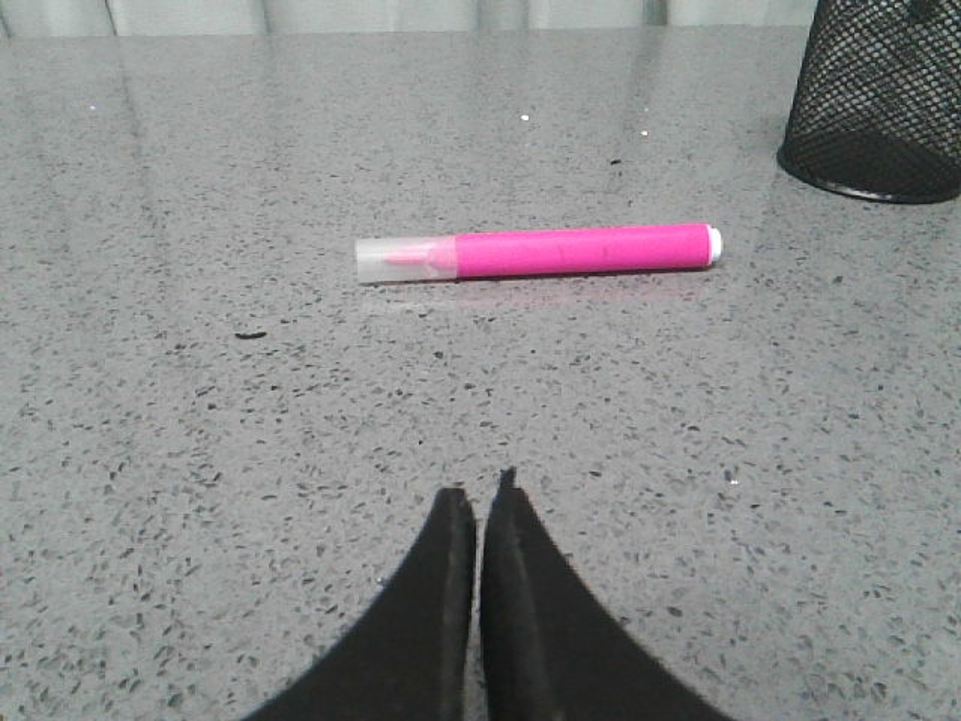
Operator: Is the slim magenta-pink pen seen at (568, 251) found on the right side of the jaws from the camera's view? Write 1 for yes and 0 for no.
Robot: 1
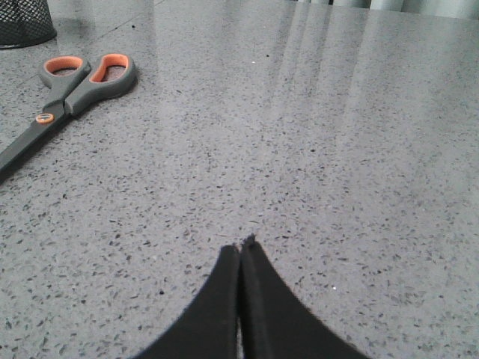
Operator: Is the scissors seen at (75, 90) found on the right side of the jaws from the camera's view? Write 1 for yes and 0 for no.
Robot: 0
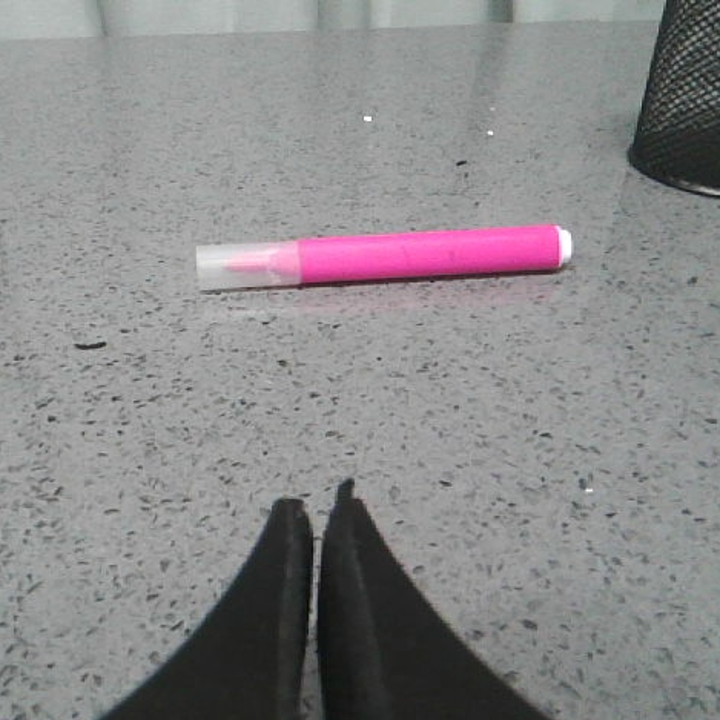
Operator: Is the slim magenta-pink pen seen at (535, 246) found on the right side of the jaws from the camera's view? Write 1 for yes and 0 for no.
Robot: 1
